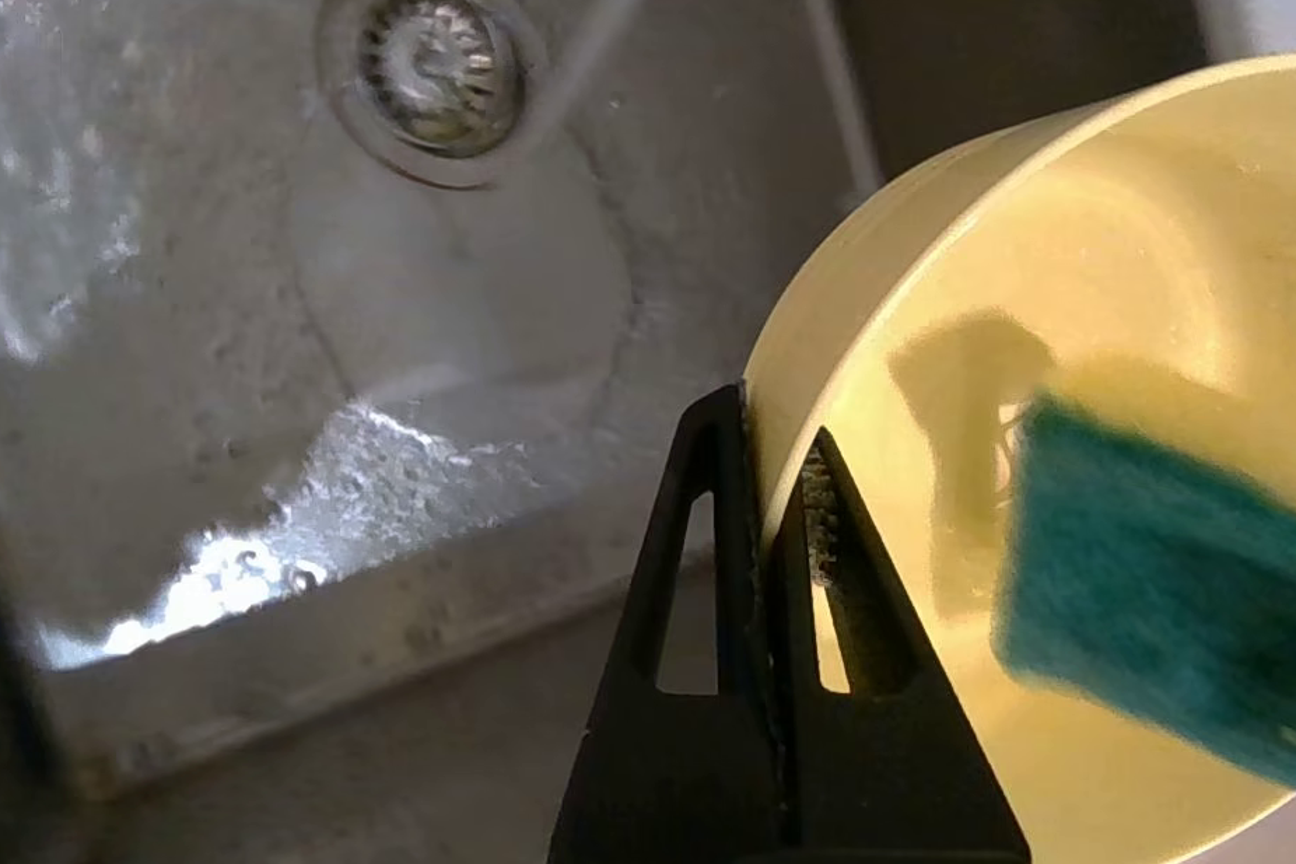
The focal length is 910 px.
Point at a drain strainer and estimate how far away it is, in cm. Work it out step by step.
Position in the image: (433, 52)
Edges: (322, 12), (522, 107)
Apparent size = sqrt((522 - 322)^2 + (107 - 12)^2) = 221 px
Real size ≈ 9.9 cm
Depth = focal length * real size / apparent size = 910 * 9.9 / 221 = 40.8 cm
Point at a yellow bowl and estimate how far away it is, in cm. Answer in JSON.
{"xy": [1011, 255], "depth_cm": 16.5}
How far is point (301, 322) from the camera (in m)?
0.40
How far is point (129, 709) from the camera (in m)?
0.36
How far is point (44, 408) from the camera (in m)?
0.35
